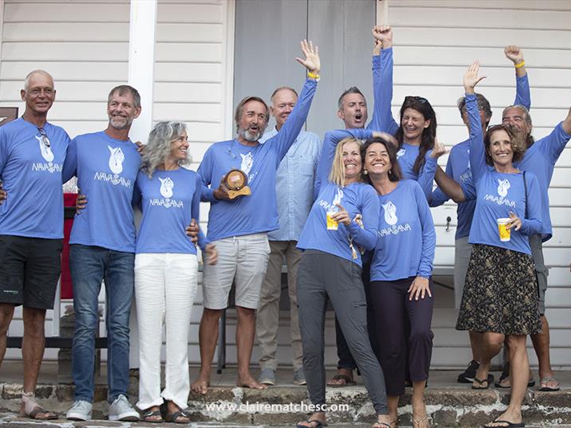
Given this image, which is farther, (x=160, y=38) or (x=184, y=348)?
(x=160, y=38)

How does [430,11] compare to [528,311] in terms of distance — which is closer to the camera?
[528,311]

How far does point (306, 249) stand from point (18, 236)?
5.66 ft

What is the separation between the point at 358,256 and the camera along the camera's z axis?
17.6ft

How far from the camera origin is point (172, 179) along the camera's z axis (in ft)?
18.4

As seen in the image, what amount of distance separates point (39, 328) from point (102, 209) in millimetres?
811

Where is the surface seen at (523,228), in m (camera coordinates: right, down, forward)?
(1.50, 0.09, 5.56)

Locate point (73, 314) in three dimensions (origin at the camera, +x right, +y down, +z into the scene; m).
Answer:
(-1.47, 0.70, 6.14)

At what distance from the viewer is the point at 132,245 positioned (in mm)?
5560

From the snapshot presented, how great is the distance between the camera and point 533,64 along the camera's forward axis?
7.68m

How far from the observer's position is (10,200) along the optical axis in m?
5.33

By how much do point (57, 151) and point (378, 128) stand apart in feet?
6.84

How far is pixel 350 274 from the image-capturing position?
528 cm

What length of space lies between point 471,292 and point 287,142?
1558 millimetres

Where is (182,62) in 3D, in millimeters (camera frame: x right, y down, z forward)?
(-897, -1315, 7715)

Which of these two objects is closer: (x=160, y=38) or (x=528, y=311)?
(x=528, y=311)

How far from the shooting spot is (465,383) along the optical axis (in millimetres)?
6180

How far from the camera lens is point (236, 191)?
226 inches

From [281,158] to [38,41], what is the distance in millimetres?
3035

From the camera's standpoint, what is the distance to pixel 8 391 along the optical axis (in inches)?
227

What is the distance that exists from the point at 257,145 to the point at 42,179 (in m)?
1.46
